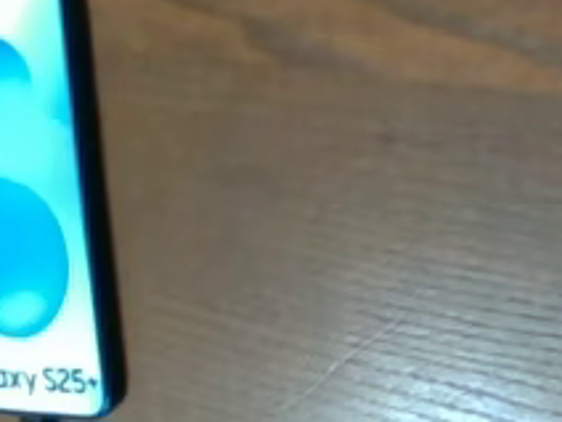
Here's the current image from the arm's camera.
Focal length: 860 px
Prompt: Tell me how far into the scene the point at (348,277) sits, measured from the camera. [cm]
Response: Around 24.7 centimetres.

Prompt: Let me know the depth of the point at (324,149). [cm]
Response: Around 24.6 centimetres.

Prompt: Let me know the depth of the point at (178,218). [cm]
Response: Around 27.0 centimetres.

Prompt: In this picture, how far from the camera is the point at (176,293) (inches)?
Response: Around 10.8 inches.

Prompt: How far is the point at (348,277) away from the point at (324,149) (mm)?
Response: Around 37 millimetres.

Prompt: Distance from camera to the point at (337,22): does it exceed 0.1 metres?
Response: Yep.

